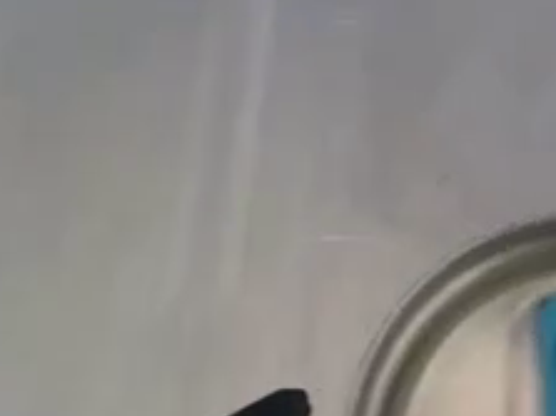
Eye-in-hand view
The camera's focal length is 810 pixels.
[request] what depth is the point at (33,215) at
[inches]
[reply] 10.2 in
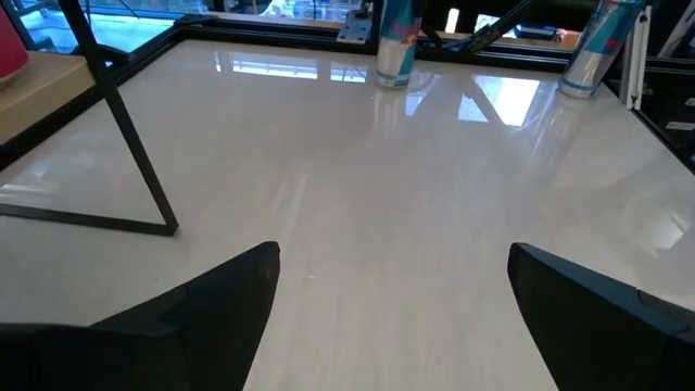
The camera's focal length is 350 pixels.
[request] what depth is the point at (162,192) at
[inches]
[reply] 10.3 in
